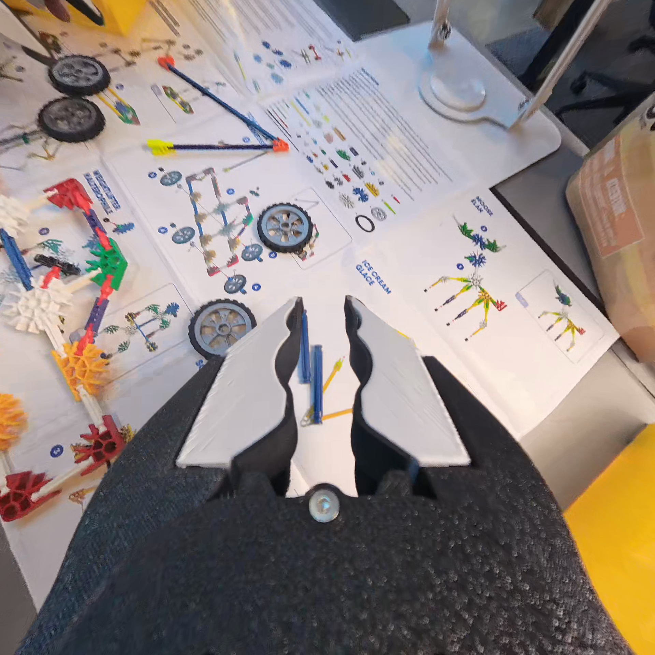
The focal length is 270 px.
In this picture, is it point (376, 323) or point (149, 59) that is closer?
point (376, 323)

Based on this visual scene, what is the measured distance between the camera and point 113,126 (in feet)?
0.784

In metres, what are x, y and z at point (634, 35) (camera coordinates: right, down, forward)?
(2.007, -1.909, 1.800)

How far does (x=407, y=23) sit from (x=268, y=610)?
0.524 meters

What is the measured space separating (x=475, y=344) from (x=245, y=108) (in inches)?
11.87

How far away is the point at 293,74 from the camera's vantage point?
285 mm

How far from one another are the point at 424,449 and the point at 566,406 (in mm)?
224

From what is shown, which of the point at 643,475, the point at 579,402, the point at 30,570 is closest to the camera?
the point at 30,570

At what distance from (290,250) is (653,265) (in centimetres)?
28.3

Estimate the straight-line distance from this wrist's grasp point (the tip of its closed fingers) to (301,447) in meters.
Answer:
0.100

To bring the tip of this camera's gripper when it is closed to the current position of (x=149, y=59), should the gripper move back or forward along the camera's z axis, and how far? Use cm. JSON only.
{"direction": "forward", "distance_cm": 11.4}

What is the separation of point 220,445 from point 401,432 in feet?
0.146

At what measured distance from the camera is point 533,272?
0.818ft

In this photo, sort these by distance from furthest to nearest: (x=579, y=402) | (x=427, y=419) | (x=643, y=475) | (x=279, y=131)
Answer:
(x=279, y=131) → (x=579, y=402) → (x=643, y=475) → (x=427, y=419)

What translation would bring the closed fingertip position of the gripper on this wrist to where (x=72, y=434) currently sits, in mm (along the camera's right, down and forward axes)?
(-156, 80, 15)

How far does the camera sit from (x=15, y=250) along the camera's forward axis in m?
0.188

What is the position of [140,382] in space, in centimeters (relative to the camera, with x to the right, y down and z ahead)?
(-12.4, 3.6, 18.2)

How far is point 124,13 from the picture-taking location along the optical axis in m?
0.262

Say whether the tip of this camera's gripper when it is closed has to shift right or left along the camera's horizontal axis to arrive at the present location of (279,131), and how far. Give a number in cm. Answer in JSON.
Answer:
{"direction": "left", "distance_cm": 4.5}

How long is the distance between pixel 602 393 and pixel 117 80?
1.657ft

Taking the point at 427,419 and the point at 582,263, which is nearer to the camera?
the point at 427,419

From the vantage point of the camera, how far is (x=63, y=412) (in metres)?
0.171

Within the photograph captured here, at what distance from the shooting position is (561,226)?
0.271m

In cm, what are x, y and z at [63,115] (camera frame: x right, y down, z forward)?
(-21.9, -17.6, 22.8)

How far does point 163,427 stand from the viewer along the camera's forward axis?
2.76 inches

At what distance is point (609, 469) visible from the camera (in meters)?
0.200

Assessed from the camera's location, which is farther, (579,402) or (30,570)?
(579,402)
